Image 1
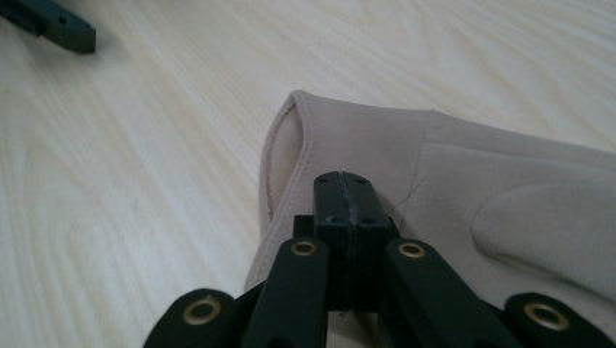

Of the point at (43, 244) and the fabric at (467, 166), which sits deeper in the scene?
point at (43, 244)

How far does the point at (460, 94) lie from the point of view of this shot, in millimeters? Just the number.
135

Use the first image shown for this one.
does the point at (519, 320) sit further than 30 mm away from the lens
Yes.

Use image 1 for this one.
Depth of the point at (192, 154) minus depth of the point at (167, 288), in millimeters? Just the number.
23

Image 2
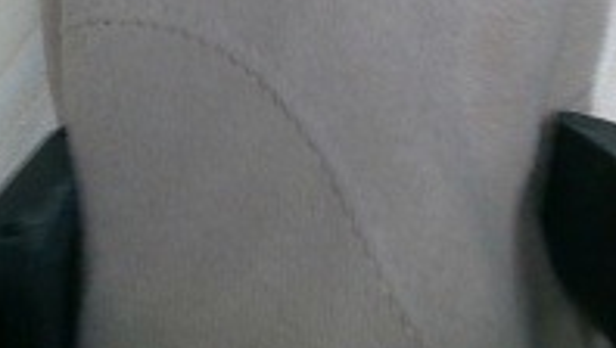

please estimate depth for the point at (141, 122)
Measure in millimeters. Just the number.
89

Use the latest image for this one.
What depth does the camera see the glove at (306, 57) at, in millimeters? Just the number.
91

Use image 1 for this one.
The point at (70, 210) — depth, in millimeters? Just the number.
131

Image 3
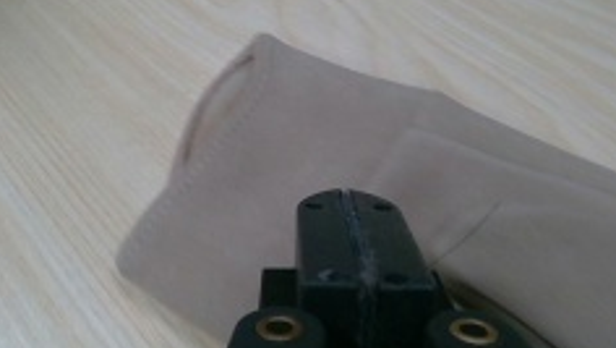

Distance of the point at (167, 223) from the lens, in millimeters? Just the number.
152

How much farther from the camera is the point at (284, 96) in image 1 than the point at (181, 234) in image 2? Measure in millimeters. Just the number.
60

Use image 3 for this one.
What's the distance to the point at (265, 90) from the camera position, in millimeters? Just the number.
173

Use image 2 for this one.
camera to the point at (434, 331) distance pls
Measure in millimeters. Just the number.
81

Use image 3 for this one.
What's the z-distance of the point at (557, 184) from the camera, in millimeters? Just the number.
140

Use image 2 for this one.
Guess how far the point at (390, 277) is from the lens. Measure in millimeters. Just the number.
82

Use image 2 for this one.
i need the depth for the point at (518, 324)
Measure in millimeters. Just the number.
87

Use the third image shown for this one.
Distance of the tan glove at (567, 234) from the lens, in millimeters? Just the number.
127

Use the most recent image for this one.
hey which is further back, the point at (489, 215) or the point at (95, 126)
point at (95, 126)

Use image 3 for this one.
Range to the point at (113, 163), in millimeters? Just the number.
163

